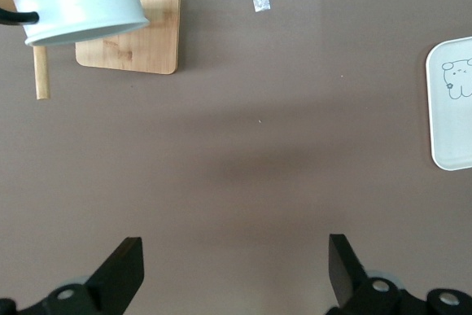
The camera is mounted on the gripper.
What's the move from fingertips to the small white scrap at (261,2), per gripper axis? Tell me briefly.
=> That's 15 mm right, 221 mm up and 344 mm forward.
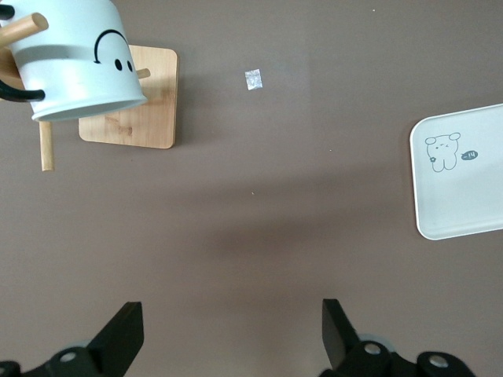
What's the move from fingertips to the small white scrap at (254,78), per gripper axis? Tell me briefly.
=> That's 10 mm right, 218 mm up and 356 mm forward.
